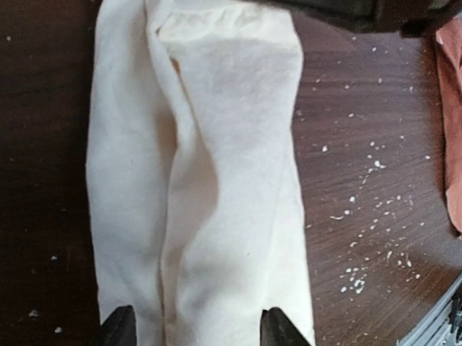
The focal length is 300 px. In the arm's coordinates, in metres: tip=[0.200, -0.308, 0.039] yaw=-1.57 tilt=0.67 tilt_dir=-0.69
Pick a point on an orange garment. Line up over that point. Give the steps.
Orange garment: at (453, 65)
Going straight down, the gripper lands at: (187, 311)
Error right in the picture: about 0.315 m
Error up in the picture: about 0.172 m
Picture right, in the arm's axes = (cos(yaw), sin(yaw)) = (cos(-1.57), sin(-1.57)) = (0.001, -1.000)
Picture up, in the arm's axes = (-sin(yaw), cos(yaw)) = (1.000, 0.001)
Move = error right * picture right + error up * picture up = 0.315 * (0.001, -1.000) + 0.172 * (1.000, 0.001) = (0.172, -0.315) m
Target = tip + move = (0.200, -0.308) + (0.172, -0.315) = (0.372, -0.623) m
Length of the move = sqrt(0.172^2 + (-0.315)^2) = 0.359 m
Lined up before the move (within 0.02 m)? 0.359 >= 0.02, so no
